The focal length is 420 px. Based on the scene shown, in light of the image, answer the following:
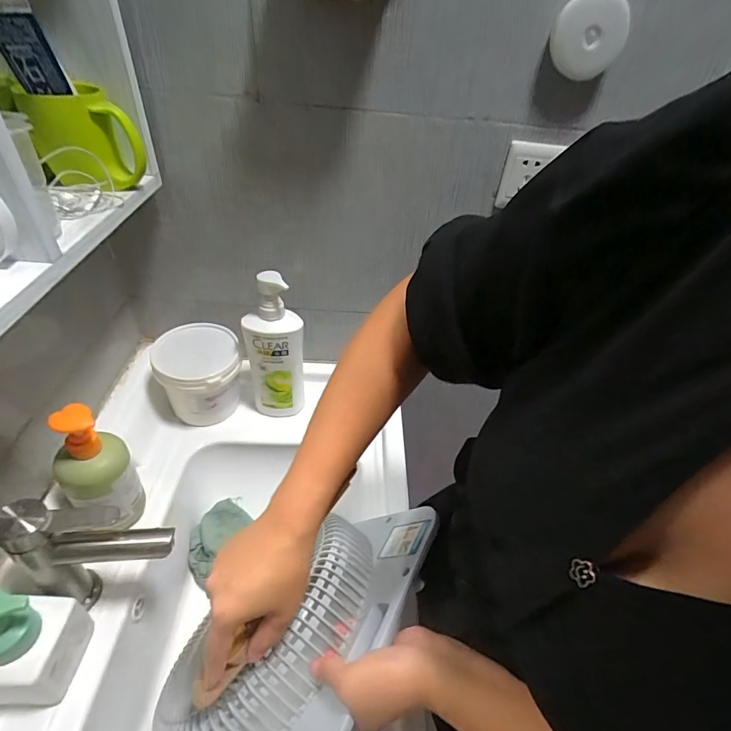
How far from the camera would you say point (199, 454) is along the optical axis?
67.1cm

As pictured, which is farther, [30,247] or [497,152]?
[497,152]

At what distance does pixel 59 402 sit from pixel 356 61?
0.68 m

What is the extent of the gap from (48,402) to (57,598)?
1.222 feet

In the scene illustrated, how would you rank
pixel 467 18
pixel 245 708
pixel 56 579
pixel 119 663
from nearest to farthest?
pixel 245 708 < pixel 56 579 < pixel 467 18 < pixel 119 663

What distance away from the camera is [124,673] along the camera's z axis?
1.802 ft

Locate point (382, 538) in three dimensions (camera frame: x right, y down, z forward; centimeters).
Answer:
(2.0, 19.8, 48.3)

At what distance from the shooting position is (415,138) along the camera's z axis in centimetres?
55.6

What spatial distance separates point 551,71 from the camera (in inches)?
19.50

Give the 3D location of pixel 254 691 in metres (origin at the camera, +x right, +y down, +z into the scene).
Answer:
(-0.090, 0.266, 0.349)

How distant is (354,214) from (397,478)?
1.290 ft

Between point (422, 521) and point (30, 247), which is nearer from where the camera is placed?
point (30, 247)

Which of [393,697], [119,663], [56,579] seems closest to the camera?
[393,697]

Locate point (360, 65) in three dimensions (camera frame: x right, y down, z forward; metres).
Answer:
(-0.006, -0.397, 0.564)

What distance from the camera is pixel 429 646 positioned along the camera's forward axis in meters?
0.33

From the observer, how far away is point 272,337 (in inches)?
24.19

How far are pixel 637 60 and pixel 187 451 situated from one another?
2.576 ft

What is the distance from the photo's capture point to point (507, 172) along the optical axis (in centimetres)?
58.1

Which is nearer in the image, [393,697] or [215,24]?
[393,697]

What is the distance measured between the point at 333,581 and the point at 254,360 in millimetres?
354

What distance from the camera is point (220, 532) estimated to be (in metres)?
0.67

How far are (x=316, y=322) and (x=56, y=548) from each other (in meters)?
0.46

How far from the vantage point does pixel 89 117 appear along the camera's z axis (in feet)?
1.49
